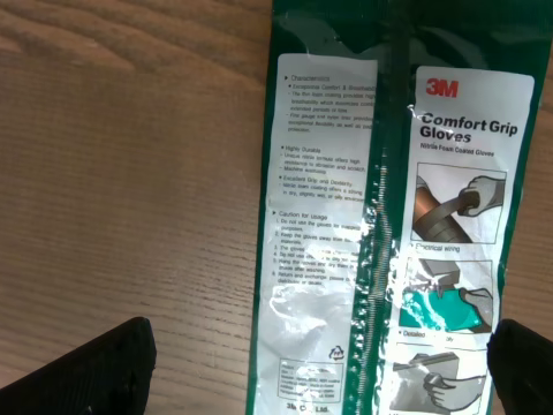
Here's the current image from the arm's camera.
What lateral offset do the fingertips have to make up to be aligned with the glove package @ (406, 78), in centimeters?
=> right 4 cm
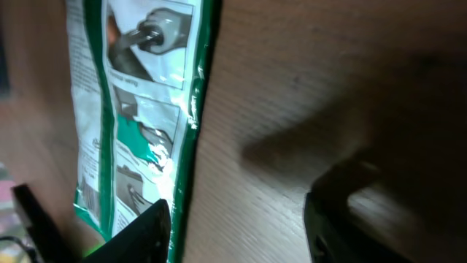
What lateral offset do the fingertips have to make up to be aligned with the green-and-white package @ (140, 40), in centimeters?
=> left 4 cm
